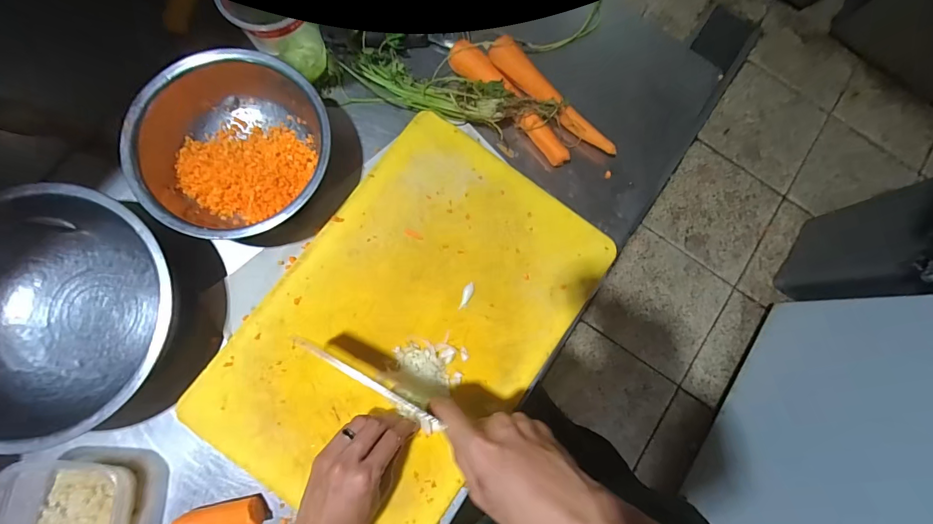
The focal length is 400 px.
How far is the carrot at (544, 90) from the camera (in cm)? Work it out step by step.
Edges: (496, 39), (613, 155)
Real span: about 20.7 cm
Span in pixels = sqrt((613 - 496)^2 + (155 - 39)^2) = 165 px
Depth = focal length * real span / span in pixels = 400 * 20.7 / 165 = 50.2 cm
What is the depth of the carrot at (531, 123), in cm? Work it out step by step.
Edges: (452, 46), (569, 158)
Real span: about 20.1 cm
Span in pixels = sqrt((569 - 452)^2 + (158 - 46)^2) = 162 px
Depth = focal length * real span / span in pixels = 400 * 20.1 / 162 = 49.6 cm
